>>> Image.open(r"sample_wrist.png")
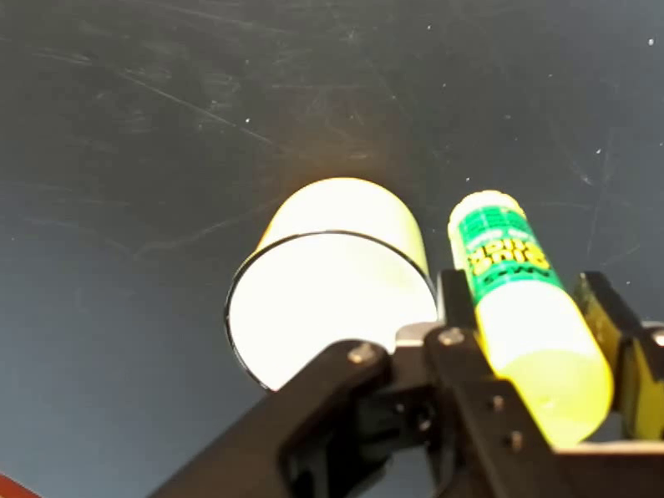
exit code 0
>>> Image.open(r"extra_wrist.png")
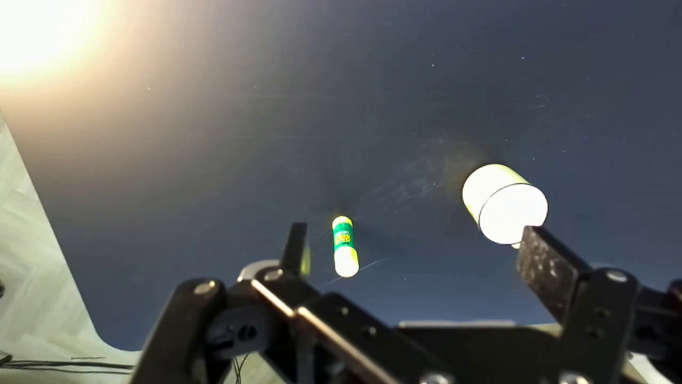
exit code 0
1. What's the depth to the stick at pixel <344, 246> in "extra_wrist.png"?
approximately 53.6 centimetres
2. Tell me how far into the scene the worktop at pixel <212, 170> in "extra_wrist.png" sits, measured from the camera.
approximately 56.9 centimetres
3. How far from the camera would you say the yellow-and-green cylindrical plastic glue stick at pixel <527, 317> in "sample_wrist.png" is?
approximately 14.3 centimetres
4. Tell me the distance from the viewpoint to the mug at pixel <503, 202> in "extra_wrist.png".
approximately 51.4 centimetres
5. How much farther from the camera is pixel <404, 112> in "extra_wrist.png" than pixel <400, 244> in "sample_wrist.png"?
28.2 centimetres
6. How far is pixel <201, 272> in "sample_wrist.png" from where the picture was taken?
approximately 36.8 centimetres
